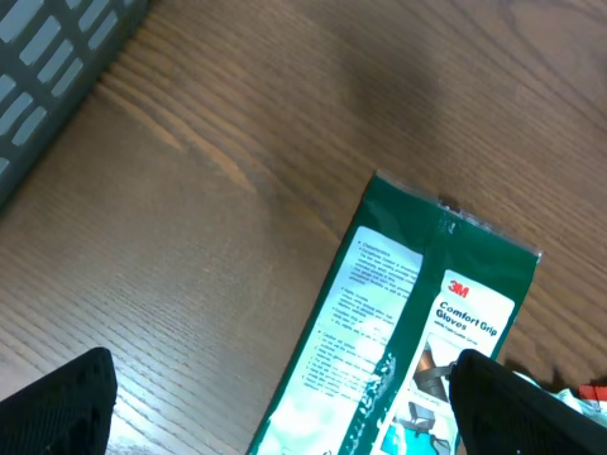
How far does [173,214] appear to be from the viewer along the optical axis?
0.935 ft

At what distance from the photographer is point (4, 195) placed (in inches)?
10.04

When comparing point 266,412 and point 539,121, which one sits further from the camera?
point 539,121

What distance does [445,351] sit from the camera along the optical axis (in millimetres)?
291

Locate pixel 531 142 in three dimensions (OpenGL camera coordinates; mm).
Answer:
(183, 69, -339)

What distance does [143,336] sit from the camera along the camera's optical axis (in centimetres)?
27.3

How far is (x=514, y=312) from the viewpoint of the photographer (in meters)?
0.308

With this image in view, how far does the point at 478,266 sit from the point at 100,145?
28.5 centimetres

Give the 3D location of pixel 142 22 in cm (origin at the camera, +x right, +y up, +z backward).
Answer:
(-12.0, 15.2, -29.6)

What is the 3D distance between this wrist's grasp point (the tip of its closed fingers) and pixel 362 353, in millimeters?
202

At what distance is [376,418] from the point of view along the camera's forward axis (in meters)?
0.279

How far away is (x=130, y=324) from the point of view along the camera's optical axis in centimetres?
27.3

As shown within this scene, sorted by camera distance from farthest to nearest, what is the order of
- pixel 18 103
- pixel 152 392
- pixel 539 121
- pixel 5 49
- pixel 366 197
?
pixel 539 121
pixel 366 197
pixel 152 392
pixel 18 103
pixel 5 49

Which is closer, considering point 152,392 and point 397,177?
point 152,392

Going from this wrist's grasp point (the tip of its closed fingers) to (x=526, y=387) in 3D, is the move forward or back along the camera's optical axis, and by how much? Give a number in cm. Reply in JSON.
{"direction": "back", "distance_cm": 1.9}

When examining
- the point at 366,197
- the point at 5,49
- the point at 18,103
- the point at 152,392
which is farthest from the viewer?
the point at 366,197

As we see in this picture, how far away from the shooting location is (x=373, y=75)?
0.323m

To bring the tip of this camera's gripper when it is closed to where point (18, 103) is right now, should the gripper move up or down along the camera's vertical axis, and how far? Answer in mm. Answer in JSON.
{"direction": "up", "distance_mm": 98}

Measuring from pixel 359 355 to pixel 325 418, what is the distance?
4.8cm

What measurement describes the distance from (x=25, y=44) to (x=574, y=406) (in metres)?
0.407

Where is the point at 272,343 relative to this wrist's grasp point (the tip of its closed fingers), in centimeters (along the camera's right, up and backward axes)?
(-1.6, -4.7, -19.2)

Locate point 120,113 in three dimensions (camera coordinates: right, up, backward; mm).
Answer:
(-131, 82, -286)

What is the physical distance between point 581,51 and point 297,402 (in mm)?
367

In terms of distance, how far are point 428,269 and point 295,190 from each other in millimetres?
111

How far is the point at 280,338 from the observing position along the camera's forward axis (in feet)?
0.945

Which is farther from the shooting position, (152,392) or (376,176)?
(376,176)

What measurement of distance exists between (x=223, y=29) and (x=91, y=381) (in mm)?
288
